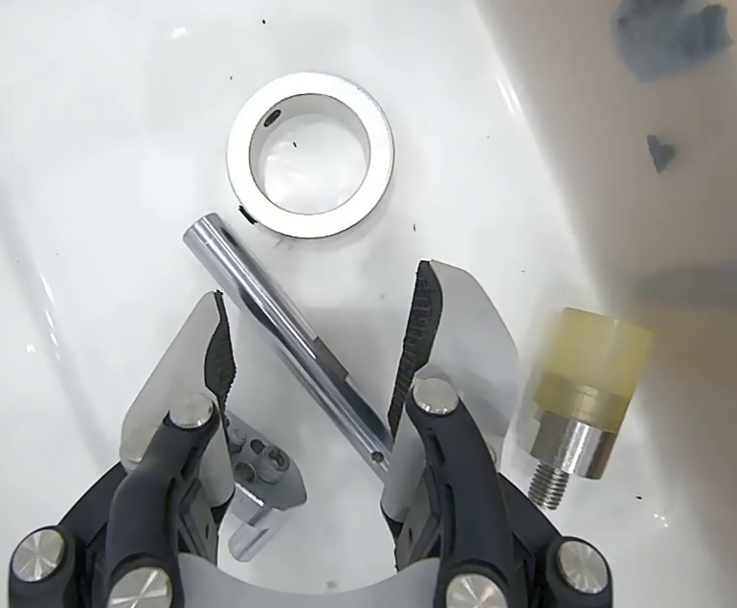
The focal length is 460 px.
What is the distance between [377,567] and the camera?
16.1 cm

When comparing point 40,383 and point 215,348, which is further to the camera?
point 40,383

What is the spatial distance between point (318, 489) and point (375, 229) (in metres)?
0.09

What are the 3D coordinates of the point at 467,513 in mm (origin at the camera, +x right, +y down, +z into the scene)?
(14, 32, 71)

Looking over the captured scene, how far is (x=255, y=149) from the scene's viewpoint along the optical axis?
149mm

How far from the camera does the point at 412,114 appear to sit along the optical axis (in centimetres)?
15.1

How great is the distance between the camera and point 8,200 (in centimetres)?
14.7

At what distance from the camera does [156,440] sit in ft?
0.26

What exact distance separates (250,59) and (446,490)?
0.468 feet

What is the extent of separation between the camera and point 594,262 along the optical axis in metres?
0.16

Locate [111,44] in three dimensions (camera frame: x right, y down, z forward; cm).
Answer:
(-8.8, -8.8, 14.5)

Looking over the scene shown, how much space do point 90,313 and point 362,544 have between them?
124 millimetres

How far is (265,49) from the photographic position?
14.7 centimetres

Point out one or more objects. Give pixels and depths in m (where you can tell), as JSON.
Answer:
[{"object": "tray", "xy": [27, 83], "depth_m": 0.145}, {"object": "yellowish cap", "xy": [584, 401], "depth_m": 0.142}, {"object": "metal ring", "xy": [311, 154]}, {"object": "small metal bracket", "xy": [255, 498], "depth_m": 0.152}, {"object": "shiny steel rod", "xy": [285, 346], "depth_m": 0.152}]

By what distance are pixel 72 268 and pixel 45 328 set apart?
23 mm

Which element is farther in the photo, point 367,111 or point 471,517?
point 367,111

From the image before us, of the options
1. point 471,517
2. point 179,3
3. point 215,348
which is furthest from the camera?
point 179,3

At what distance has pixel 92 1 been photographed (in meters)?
0.14
